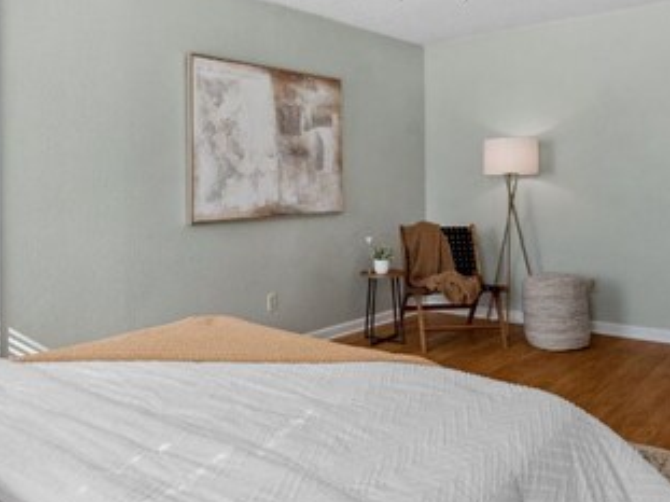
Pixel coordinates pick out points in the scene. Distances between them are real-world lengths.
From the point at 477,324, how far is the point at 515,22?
2400 mm

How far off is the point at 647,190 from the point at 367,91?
88.4 inches

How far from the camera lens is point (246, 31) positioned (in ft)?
13.9

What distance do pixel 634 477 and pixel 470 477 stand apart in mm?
547

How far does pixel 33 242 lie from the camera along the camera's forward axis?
3303 millimetres

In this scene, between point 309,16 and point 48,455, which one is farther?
point 309,16

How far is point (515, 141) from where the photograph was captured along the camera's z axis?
487 centimetres

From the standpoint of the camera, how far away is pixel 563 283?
4574mm

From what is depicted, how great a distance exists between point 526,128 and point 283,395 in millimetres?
4114

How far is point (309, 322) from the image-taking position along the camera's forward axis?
4.82 m

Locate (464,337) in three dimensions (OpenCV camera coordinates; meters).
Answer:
(0.99, 0.65, 5.05)

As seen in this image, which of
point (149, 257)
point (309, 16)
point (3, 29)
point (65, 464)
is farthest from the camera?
point (309, 16)

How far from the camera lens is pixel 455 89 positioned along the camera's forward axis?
5.60 metres

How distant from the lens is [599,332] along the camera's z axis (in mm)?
5019

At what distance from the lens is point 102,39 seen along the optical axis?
3.50 meters

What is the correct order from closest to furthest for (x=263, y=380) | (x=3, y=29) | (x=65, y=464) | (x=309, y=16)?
(x=65, y=464) → (x=263, y=380) → (x=3, y=29) → (x=309, y=16)

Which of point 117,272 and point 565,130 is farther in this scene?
point 565,130

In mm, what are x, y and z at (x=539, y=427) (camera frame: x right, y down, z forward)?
(487, 415, 1585)

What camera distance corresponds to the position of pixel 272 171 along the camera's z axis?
443cm

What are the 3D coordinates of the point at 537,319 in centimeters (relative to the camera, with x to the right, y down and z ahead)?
(143, 47, 463)

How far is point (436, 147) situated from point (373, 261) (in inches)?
52.1

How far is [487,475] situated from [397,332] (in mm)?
3623

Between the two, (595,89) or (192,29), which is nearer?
(192,29)
